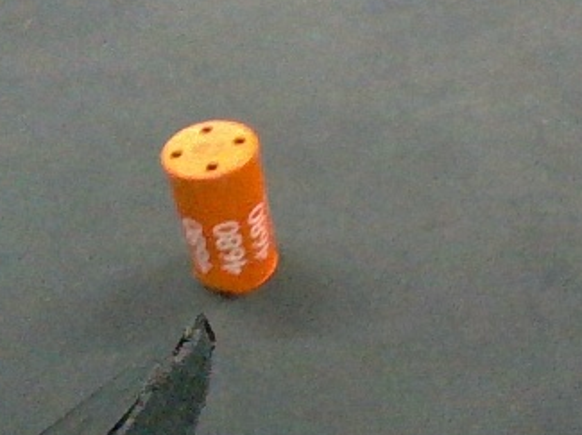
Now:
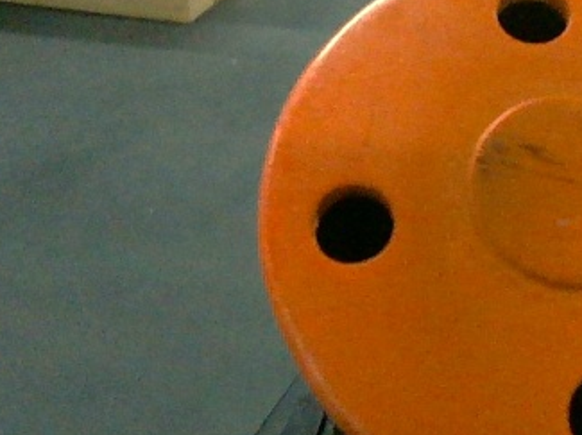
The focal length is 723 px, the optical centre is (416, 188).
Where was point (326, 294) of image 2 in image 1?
moved
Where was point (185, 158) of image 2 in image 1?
out of view
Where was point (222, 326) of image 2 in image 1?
[114, 103]
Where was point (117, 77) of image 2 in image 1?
out of view
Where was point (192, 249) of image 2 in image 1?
[76, 46]
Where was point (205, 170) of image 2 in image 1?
out of view
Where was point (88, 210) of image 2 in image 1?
out of view
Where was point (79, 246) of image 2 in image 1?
out of view
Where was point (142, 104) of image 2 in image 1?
out of view
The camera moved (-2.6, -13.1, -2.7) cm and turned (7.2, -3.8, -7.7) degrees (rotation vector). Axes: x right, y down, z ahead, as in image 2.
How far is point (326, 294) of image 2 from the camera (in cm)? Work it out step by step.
Same point in image 1: it moved, so can't triangulate
Depth by eye ≈ 7.5 cm
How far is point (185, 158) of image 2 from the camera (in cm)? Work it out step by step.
Same point in image 1: out of view, so can't triangulate
Depth by eye ≈ 79.4 cm
